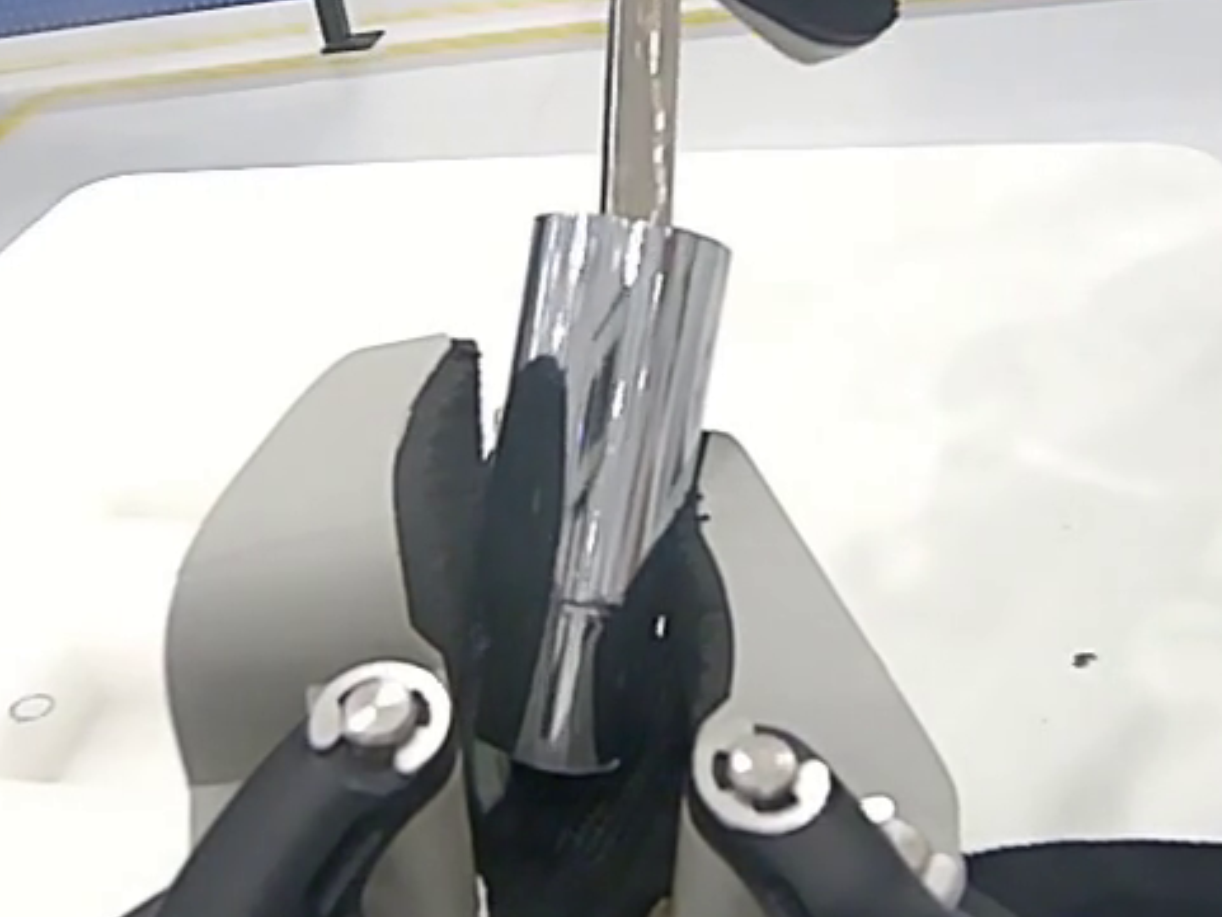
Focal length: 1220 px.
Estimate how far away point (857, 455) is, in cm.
40.4
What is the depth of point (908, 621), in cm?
33.6
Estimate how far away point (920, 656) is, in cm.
32.4
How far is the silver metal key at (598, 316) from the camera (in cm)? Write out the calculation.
Real span ≈ 1.9 cm
Endpoints: (522, 305), (715, 334)
Apparent span = √((715 − 522)² + (334 − 305)²) = 195 px
Depth = focal length × real span ÷ apparent span = 1220 × 1.9 ÷ 195 = 11.9 cm
